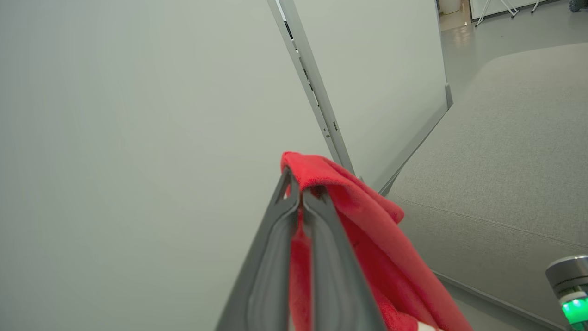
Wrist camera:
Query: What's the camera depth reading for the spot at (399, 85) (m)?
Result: 1.032 m
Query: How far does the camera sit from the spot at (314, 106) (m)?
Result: 0.755 m
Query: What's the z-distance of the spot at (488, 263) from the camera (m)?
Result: 0.478 m
